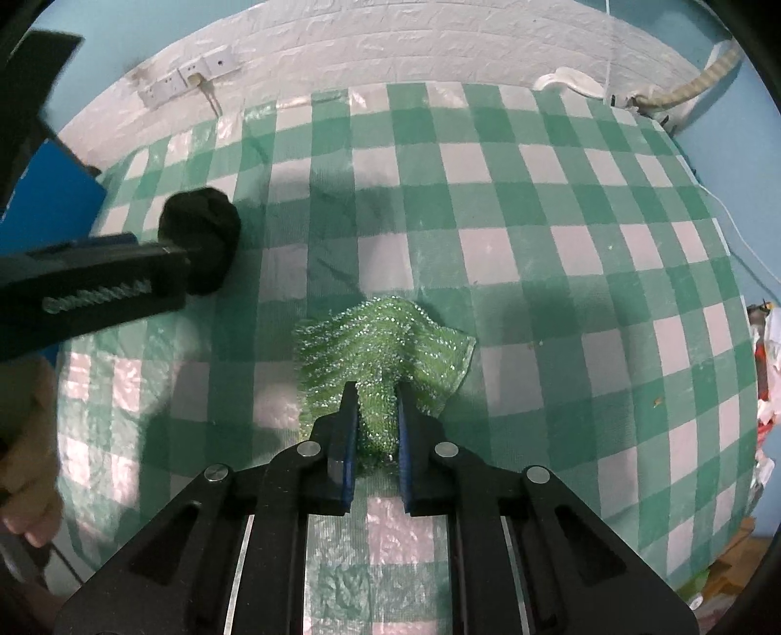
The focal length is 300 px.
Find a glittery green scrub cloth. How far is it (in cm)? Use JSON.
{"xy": [386, 352], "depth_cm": 13.5}
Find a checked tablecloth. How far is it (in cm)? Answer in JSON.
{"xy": [537, 235], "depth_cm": 16.0}
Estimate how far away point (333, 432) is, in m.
0.088
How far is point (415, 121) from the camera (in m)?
0.183
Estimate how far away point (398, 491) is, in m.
0.124
